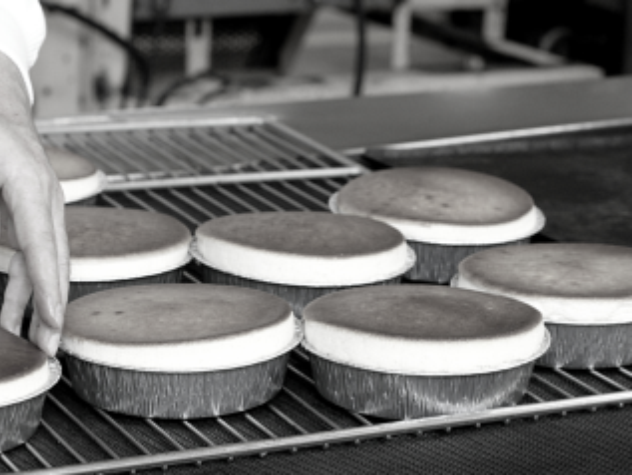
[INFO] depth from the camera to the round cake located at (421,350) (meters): 1.27
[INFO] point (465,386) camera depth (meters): 1.28
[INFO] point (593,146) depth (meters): 1.83
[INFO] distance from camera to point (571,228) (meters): 1.59
